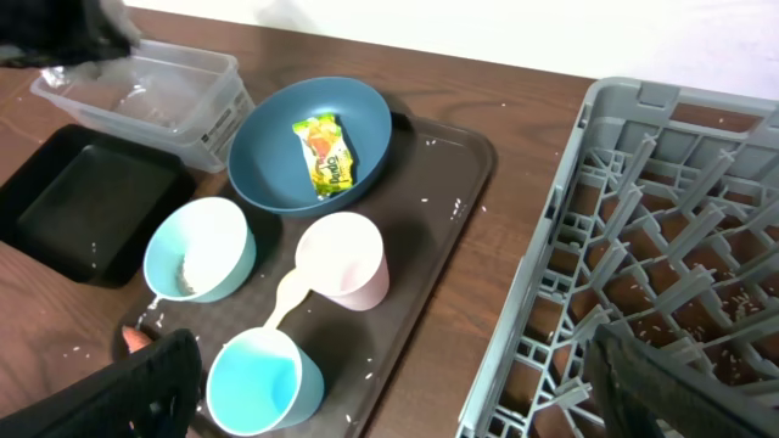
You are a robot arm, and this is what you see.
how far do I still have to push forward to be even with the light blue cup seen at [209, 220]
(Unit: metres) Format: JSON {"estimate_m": 0.343}
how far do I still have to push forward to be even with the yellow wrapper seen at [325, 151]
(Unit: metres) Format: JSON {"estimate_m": 0.378}
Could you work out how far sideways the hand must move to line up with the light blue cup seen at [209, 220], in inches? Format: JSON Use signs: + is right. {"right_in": -8.2}
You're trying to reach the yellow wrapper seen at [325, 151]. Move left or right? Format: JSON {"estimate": "left"}
